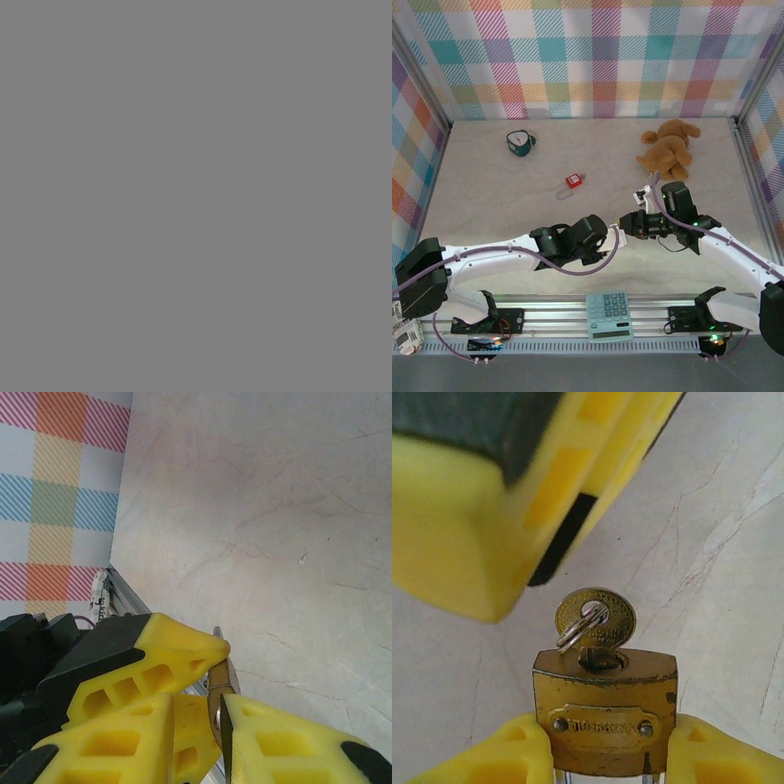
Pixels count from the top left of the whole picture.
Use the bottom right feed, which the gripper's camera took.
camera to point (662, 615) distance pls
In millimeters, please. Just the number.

210

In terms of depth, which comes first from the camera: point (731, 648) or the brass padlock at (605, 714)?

brass padlock at (605, 714)

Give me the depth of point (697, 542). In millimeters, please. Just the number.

209

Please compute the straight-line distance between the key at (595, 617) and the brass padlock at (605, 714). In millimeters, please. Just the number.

20

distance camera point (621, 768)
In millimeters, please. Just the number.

67

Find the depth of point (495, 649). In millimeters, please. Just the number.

254

